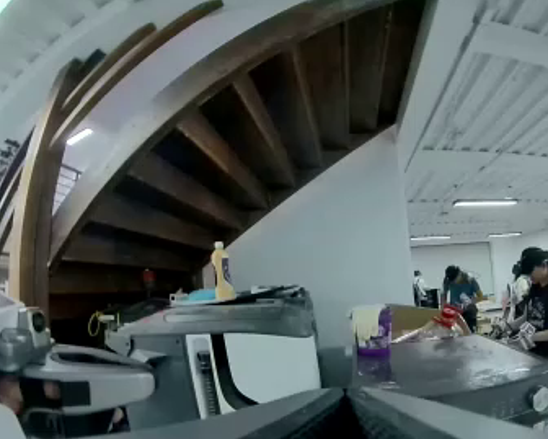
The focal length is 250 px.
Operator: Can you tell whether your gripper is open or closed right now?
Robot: No, I can't tell from this view.
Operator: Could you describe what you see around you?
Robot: I'm looking up at the underside of a dark wooden staircase that curves along a white wall. Below it is a grey and white piece of equipment with a bottle on top, and to its right is a grey surface holding a purple container with a pale cloth and a cardboard box. Several people are gathered in the background on the right, under a white ceiling with strip lights.
Operator: How far from the point at <144, 152> is the grey machine @ <227, 345> (meters)? Format: JSON
Robot: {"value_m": 0.81}
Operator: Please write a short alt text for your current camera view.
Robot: A wide-angle view of a workspace beneath a wooden staircase, with equipment in front and people working in the background.
Operator: From this vantage point, how far off is the point at <281, 167> (meters)? Format: JSON
Robot: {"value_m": 1.71}
Operator: Is the distance from the camera to the point at <219, 327> smaller than the distance from the camera to the point at <385, 255>? Format: JSON
Robot: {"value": true}
